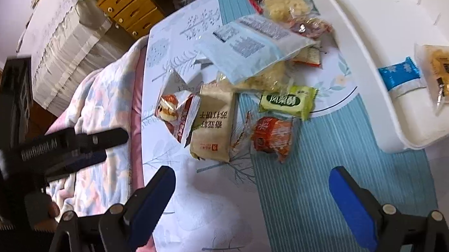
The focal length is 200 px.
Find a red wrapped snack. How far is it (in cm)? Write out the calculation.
Location: (273, 136)
Opposite edges: (253, 132), (292, 142)
Span in the image = sqrt((292 - 253)^2 + (142 - 132)^2) = 40 px
True span: about 4.8 cm
Depth = focal length * true span / span in the image = 200 * 4.8 / 40 = 24.0 cm
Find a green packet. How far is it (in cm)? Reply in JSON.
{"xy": [288, 101], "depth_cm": 24.8}
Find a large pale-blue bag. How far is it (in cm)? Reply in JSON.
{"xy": [248, 48], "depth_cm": 24.1}
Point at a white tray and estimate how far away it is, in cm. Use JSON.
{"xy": [357, 58], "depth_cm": 19.3}
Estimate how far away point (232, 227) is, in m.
0.228
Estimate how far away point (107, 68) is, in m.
0.732
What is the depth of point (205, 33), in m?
0.377
